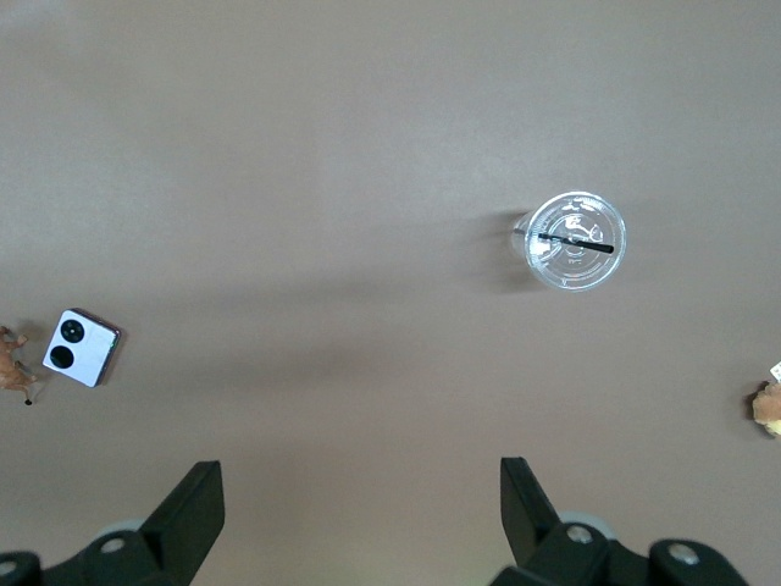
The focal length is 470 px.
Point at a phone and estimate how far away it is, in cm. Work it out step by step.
Pixel: (81, 348)
Endpoints: (68, 376), (96, 317)
Size in pixels = √((96 − 68)² + (376 − 317)²) = 65 px
Real size ≈ 8.9 cm
Depth = focal length × real size ÷ size in pixels = 470 × 8.9 ÷ 65 = 64.4 cm
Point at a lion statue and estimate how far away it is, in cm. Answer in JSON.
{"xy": [14, 364], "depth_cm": 61.4}
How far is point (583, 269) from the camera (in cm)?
46.2
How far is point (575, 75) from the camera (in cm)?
56.3
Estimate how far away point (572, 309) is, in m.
0.607
